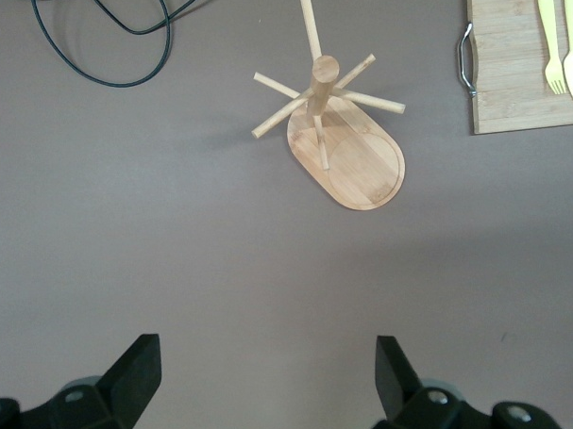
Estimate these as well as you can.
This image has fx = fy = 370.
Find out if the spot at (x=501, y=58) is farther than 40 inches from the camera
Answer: Nope.
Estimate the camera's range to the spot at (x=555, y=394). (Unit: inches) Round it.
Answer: That's 25 inches.
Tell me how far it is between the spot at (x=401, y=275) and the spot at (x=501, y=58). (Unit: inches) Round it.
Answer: Straight line: 15 inches.
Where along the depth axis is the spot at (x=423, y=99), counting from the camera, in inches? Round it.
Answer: 24 inches.
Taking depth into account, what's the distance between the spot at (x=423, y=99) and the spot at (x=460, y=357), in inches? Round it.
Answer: Looks like 18 inches.
